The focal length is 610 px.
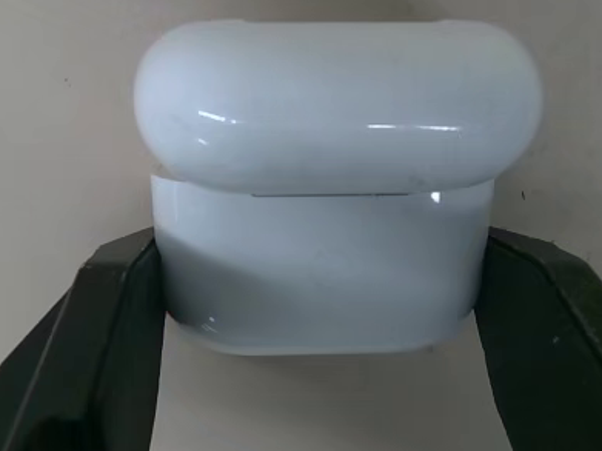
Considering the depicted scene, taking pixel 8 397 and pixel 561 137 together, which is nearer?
pixel 8 397

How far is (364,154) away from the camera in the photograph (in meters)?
0.07

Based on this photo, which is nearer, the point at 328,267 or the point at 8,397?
the point at 8,397

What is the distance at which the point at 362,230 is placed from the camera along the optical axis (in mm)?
83

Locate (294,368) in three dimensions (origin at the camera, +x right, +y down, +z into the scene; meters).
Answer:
(-0.001, 0.023, 0.096)

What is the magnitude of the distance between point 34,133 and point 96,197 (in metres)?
0.01

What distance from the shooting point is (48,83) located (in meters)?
0.09

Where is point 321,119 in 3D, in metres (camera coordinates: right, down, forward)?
(0.002, -0.012, 0.071)

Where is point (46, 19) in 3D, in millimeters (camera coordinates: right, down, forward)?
(-39, -32, 90)

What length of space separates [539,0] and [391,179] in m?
0.04

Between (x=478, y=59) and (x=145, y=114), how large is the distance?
4.1 cm

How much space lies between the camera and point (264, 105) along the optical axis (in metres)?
0.07

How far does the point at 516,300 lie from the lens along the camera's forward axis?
84mm

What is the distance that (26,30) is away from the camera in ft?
0.30

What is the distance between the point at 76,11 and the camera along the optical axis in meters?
0.09

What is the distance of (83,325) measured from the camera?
6.7cm

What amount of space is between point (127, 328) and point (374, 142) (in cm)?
3.7

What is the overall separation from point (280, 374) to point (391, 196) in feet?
0.11

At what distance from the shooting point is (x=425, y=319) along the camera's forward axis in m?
0.09

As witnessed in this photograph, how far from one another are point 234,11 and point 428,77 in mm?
32
